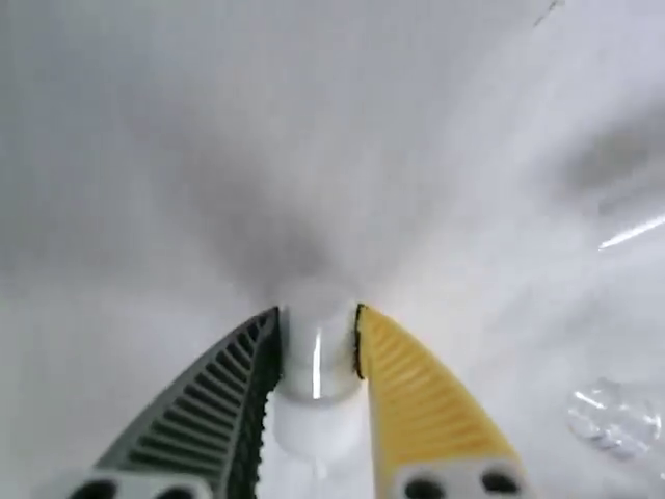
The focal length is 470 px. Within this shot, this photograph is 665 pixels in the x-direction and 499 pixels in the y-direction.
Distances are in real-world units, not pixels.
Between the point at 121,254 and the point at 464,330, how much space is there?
0.101 m

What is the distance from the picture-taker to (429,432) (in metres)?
0.090

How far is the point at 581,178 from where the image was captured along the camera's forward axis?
0.133 meters

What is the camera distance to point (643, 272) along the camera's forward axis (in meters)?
0.144

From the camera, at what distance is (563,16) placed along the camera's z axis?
120mm

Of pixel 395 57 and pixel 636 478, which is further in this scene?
pixel 636 478

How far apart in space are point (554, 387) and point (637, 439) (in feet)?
0.136

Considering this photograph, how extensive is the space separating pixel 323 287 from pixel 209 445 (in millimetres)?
59

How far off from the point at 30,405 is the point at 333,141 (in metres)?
0.115

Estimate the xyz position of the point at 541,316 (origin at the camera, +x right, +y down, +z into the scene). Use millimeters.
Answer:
(64, 21, 145)

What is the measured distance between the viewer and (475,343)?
14.5 centimetres

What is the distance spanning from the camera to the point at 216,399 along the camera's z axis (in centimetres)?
9.4

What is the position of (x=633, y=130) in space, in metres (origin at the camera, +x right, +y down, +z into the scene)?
(0.083, -0.033, 0.131)

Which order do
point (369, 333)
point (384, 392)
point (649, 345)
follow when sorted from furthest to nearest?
point (649, 345), point (369, 333), point (384, 392)

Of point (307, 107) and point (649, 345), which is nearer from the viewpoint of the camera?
point (307, 107)

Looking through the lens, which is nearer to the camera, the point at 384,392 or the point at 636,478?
the point at 384,392

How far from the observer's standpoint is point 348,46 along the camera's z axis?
0.117 meters

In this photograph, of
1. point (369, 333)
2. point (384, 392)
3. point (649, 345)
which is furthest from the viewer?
point (649, 345)

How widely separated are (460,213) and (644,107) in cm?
5.8

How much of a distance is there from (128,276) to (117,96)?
0.047 metres

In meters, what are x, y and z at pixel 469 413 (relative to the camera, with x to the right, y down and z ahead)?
(0.027, 0.032, 0.093)

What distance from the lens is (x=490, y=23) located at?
0.119 meters

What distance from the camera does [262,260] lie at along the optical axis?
130mm
